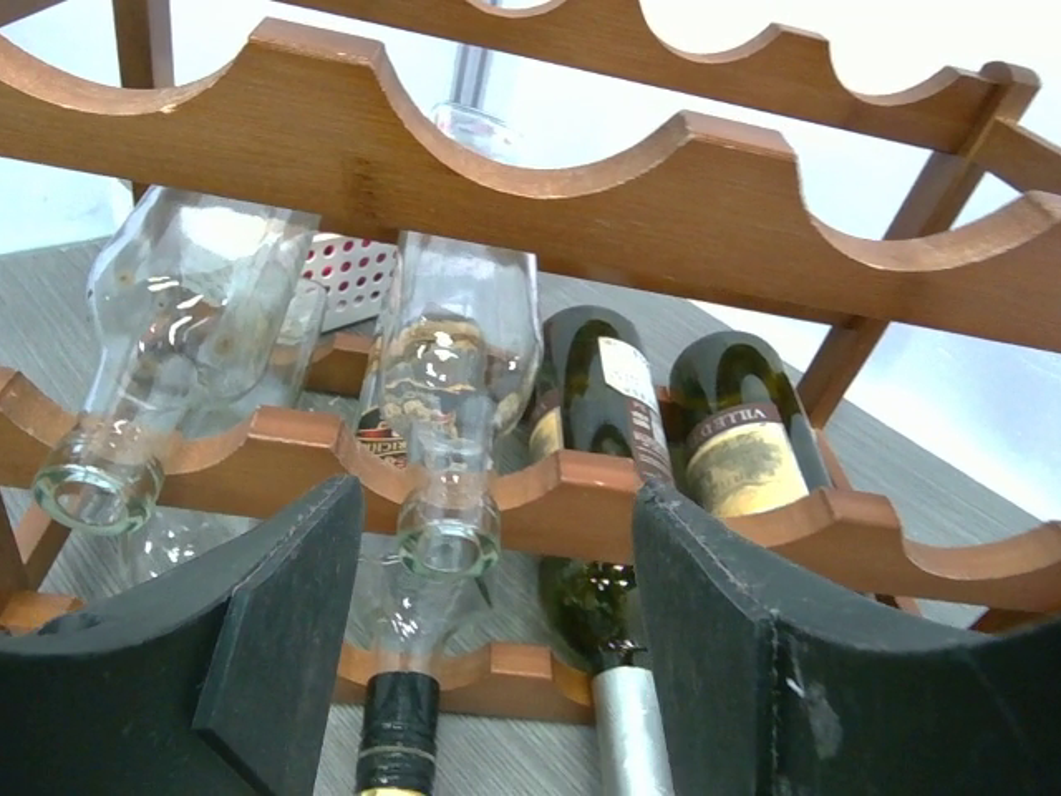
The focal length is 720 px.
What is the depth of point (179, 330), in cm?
22.3
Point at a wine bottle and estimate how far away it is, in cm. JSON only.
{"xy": [750, 443], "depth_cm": 38.4}
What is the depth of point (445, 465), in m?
0.22
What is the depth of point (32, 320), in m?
0.46
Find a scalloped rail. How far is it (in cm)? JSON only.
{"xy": [1023, 281], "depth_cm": 18.3}
